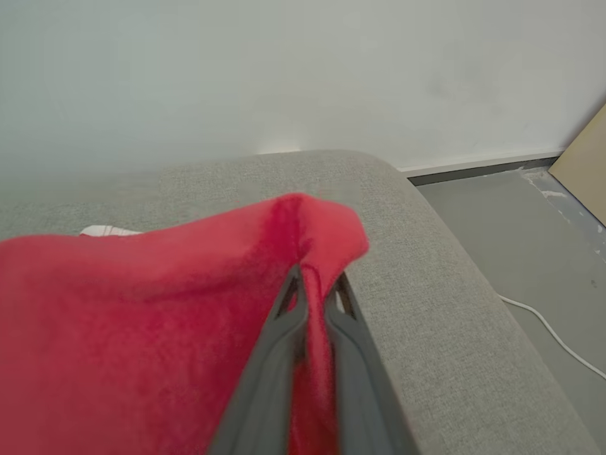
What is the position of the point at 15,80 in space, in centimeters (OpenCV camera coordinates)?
(-36.1, -18.4, 38.9)

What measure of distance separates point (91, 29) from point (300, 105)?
12.02 inches

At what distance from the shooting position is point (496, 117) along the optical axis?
28.59 inches

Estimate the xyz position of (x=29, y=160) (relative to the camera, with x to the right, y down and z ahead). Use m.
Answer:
(-0.420, -0.103, 0.485)

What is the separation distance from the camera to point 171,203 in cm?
26.8

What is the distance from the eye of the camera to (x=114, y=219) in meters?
0.253

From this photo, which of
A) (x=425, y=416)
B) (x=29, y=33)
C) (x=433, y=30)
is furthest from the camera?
(x=433, y=30)

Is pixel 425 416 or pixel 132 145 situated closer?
pixel 425 416

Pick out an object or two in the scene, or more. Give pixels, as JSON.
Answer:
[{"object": "white cable", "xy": [579, 359]}]

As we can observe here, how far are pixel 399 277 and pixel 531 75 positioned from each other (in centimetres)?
67.7

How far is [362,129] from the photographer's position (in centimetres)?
63.5

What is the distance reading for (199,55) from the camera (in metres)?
0.430

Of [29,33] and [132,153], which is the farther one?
[132,153]

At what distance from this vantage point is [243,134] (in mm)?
564

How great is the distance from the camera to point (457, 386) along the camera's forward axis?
0.669ft

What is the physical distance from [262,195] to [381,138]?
1.554ft

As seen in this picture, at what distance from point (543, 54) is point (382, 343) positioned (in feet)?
2.369

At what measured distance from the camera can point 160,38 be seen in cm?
40.0
